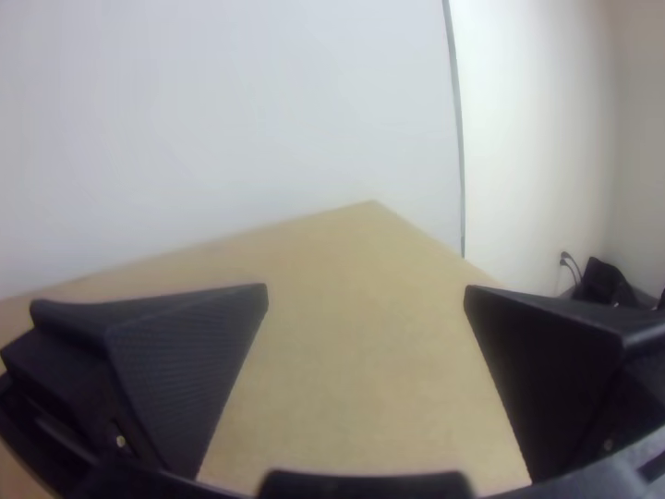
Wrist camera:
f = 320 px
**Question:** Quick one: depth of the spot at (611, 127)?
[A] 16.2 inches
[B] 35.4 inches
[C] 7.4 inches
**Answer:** B

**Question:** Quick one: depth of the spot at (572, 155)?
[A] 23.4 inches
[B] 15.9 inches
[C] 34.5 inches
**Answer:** C

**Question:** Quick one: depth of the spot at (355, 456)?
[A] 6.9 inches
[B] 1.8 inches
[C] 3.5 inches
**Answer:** A

